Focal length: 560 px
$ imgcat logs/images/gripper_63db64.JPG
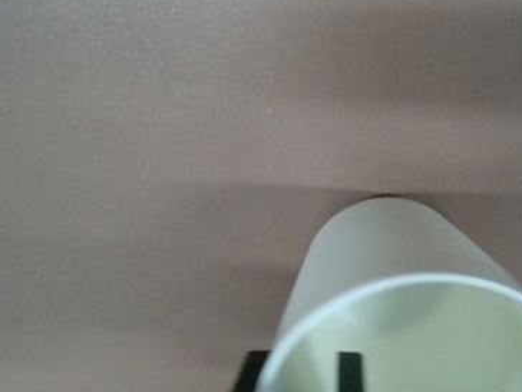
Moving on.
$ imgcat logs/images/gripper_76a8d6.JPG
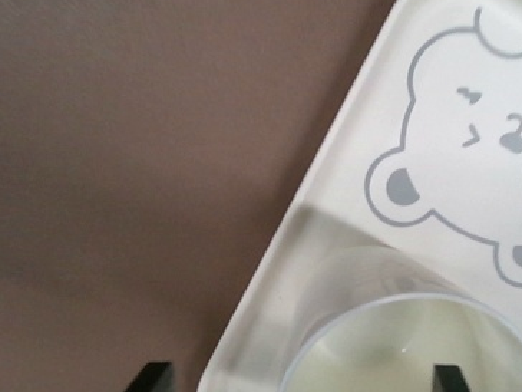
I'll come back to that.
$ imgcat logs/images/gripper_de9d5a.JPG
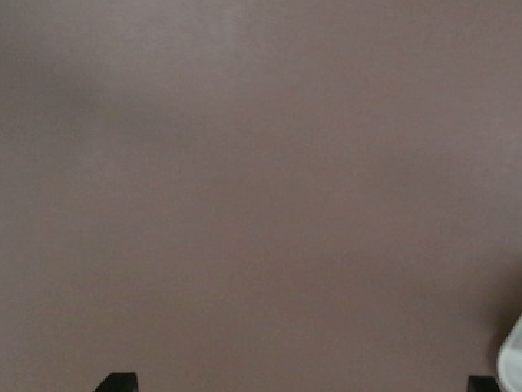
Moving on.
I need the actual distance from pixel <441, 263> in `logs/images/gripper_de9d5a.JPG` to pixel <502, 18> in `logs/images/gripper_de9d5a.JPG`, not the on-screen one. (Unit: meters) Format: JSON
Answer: {"answer_m": 0.20}
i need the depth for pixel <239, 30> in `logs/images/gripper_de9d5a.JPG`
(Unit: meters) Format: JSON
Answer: {"answer_m": 0.43}
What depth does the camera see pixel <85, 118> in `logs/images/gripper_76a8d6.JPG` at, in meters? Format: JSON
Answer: {"answer_m": 0.22}
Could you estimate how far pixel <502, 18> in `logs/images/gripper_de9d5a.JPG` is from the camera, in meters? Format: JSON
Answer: {"answer_m": 0.40}
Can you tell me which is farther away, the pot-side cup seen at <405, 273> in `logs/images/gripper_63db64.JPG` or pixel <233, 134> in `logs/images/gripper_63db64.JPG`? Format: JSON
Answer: {"answer": "pixel <233, 134> in `logs/images/gripper_63db64.JPG`"}
